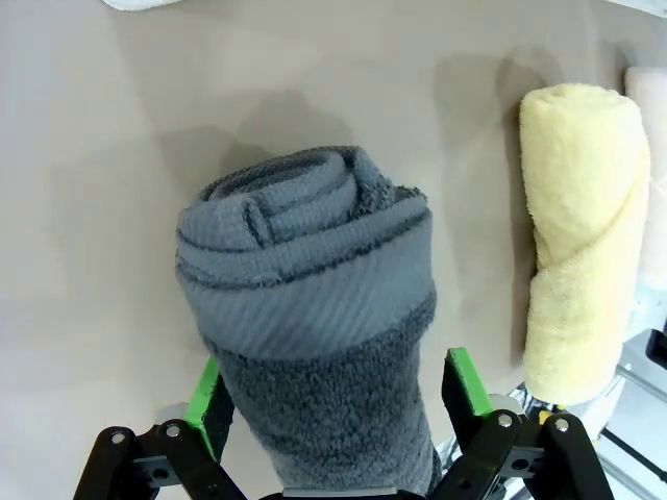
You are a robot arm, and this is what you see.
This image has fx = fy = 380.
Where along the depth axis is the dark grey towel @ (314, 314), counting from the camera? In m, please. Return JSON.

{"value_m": 0.09}

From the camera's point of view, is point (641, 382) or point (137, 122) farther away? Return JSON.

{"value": "point (641, 382)"}

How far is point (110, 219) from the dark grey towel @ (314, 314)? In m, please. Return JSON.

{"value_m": 0.09}

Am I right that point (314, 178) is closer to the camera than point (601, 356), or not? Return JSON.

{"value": true}

